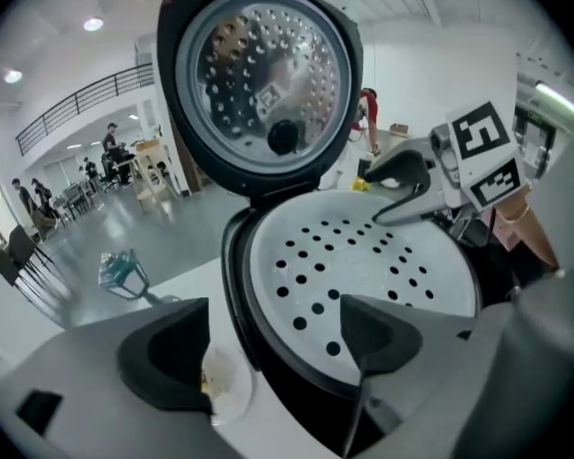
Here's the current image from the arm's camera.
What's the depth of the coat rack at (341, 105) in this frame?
I can't find the coat rack in this picture.

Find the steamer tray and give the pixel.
(356, 260)

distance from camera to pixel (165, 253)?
Depth: 1119 mm.

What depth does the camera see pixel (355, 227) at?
That's 170 mm.

